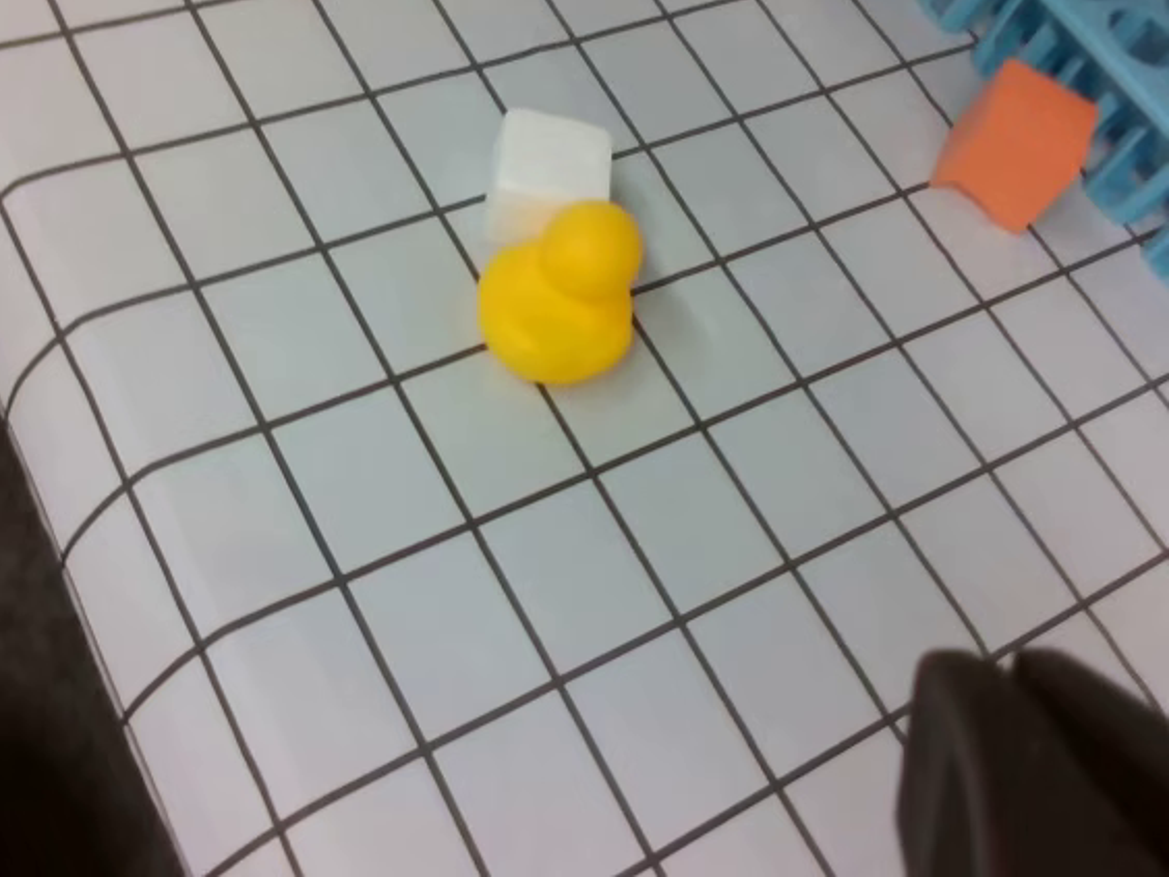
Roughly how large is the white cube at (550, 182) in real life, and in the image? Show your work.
Physical span ≈ 3.4 cm
Endpoints: (493, 174), (608, 191)
Span in the image = sqrt((608 - 493)^2 + (191 - 174)^2) = 116 px
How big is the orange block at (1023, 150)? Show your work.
Physical span ≈ 4.2 cm
Endpoints: (965, 114), (1072, 181)
Span in the image = sqrt((1072 - 965)^2 + (181 - 114)^2) = 126 px
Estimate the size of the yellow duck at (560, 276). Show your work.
Physical span ≈ 4.7 cm
Endpoints: (560, 212), (560, 382)
Span in the image = 382 - 212 = 170 px
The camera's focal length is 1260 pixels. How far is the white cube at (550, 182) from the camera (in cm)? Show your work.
Distance from the camera = focal length * physical span / span in the image = 1260 * 3.4 / 116 = 36.9 cm
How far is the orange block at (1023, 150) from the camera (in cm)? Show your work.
Distance from the camera = focal length * physical span / span in the image = 1260 * 4.2 / 126 = 42.0 cm
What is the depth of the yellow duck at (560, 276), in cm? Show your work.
Distance from the camera = focal length * physical span / span in the image = 1260 * 4.7 / 170 = 34.8 cm
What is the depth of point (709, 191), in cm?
41.0
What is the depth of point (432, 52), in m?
0.411
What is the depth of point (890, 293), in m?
0.407
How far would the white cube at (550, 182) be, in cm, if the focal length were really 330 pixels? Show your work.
Distance from the camera = focal length * physical span / span in the image = 330 * 3.4 / 116 = 9.7 cm
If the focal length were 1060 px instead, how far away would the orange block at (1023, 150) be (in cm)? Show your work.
Distance from the camera = focal length * physical span / span in the image = 1060 * 4.2 / 126 = 35.3 cm
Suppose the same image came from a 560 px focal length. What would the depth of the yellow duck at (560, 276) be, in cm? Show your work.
Distance from the camera = focal length * physical span / span in the image = 560 * 4.7 / 170 = 15.5 cm
